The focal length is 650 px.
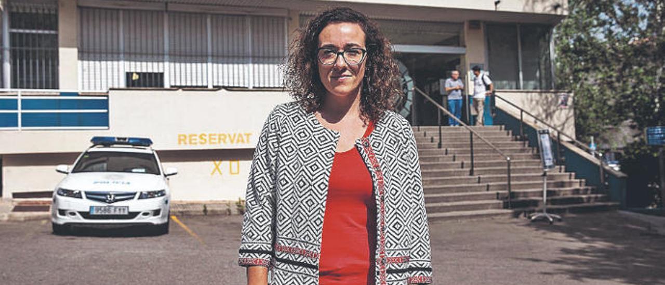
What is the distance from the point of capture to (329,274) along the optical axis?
7.36 feet

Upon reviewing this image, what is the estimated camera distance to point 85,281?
681cm

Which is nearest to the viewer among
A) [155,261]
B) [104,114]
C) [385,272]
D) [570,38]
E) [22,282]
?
[385,272]

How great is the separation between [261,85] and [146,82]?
292 centimetres

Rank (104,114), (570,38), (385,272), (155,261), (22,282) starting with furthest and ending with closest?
(570,38), (104,114), (155,261), (22,282), (385,272)

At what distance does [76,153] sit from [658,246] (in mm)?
12523

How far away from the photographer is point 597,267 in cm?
806

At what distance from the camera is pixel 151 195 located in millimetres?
10477

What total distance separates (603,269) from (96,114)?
11.9 m

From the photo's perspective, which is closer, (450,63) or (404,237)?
(404,237)

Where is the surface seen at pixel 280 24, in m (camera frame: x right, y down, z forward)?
(-1.40, -3.19, 17.69)

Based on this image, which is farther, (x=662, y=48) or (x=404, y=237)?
(x=662, y=48)

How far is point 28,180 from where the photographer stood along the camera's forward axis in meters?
15.2

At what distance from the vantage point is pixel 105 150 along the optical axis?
1158 cm

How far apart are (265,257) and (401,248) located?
18.8 inches

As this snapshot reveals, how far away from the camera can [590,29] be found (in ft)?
79.9

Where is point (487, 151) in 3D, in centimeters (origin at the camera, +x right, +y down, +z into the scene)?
(391, 22, 1645)

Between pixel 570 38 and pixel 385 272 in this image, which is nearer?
pixel 385 272

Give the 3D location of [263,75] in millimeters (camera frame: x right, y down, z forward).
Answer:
(-1852, -1796, 17422)

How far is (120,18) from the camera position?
53.6 feet

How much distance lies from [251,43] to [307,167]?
15.5m

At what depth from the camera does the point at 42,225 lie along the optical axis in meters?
11.8

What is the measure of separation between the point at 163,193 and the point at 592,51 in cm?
1420
